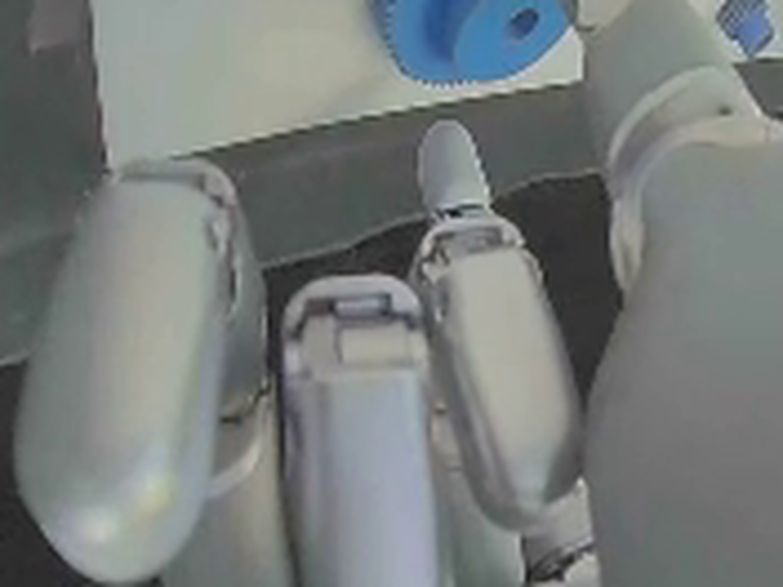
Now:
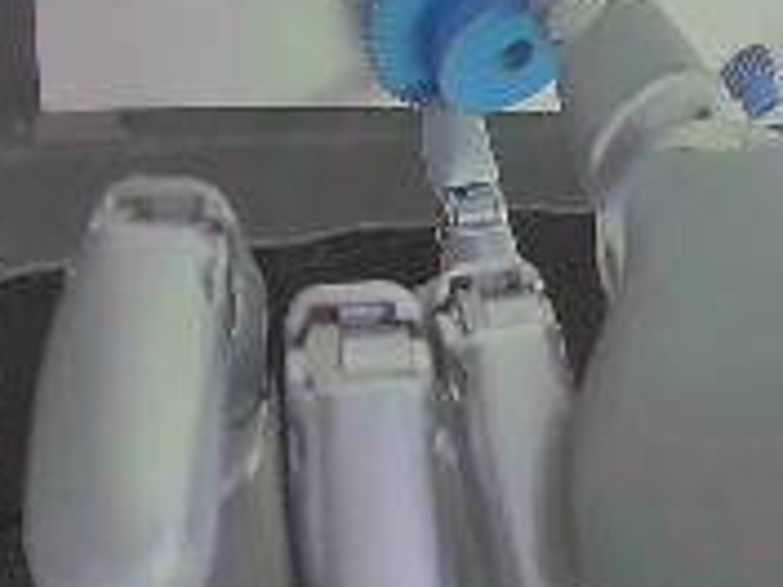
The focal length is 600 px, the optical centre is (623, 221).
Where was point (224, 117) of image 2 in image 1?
[268, 145]
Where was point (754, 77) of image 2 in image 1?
[747, 18]
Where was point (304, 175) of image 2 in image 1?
[343, 183]
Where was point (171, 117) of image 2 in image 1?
[220, 154]
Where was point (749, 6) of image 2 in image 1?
out of view
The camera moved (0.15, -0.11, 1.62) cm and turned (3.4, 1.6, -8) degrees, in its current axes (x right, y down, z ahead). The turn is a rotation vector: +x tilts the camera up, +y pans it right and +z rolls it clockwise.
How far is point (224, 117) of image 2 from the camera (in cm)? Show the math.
Match in image 1: (268, 145)
Lens distortion: too large to triangulate
Depth ~ 13.7 cm
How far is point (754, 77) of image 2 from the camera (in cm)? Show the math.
Match in image 1: (747, 18)
Lens distortion: too large to triangulate
Depth ~ 23.6 cm
